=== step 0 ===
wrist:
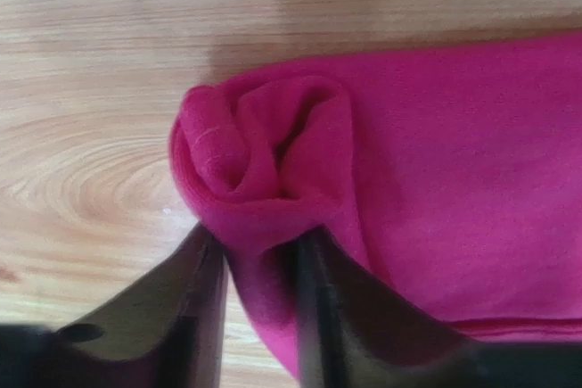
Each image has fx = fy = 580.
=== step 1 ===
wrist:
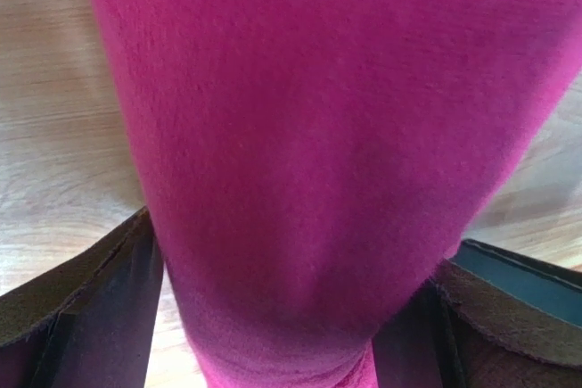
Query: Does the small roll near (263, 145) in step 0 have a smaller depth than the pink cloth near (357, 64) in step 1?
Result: No.
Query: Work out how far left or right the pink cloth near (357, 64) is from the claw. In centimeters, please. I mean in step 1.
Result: Right: 1.7 cm.
